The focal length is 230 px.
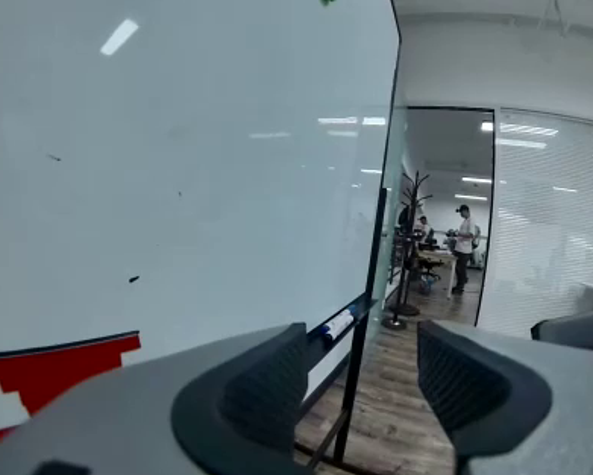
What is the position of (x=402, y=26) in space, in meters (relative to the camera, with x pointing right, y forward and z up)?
(1.075, 1.828, 2.485)

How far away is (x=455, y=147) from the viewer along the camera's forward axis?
212.0cm

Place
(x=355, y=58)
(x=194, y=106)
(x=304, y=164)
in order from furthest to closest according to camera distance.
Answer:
(x=355, y=58) > (x=304, y=164) > (x=194, y=106)

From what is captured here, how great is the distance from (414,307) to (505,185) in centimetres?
199.3

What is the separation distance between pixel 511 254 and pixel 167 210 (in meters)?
2.248

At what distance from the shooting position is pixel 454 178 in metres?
2.601

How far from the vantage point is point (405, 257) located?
2300 mm

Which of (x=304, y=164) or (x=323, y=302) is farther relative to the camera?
(x=323, y=302)

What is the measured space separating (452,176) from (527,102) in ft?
4.821

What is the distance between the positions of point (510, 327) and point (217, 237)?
236.2 cm

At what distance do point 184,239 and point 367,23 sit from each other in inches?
20.97

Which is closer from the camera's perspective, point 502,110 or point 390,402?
point 390,402

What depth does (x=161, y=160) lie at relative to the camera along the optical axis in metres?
0.148

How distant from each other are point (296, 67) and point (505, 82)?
254.0 centimetres

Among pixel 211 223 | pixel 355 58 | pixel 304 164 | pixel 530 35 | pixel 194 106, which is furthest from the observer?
pixel 530 35

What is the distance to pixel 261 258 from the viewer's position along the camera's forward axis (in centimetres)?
25.2

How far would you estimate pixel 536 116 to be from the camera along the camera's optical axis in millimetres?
1162

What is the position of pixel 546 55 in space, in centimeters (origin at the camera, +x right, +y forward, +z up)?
(237.0, 95.7, 185.2)

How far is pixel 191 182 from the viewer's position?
0.171 m

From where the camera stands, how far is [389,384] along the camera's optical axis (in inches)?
53.21

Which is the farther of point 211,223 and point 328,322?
point 328,322

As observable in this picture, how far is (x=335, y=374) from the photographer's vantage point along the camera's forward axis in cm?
142.3

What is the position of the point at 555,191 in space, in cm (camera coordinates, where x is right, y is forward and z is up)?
(216.8, 112.3, 34.7)
